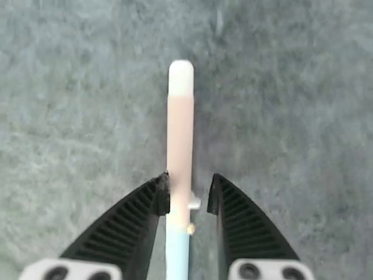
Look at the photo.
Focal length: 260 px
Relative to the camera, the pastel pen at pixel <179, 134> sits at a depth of 13 cm.
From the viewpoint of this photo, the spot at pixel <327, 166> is 13 cm away.
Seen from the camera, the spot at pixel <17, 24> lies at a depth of 13 cm.
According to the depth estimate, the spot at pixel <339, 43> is 12 cm from the camera.
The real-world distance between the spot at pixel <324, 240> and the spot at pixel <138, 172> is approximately 10 cm.
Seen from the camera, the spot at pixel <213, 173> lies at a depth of 13 cm.
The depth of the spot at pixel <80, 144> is 14 cm.
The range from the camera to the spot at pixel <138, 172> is 14 cm.
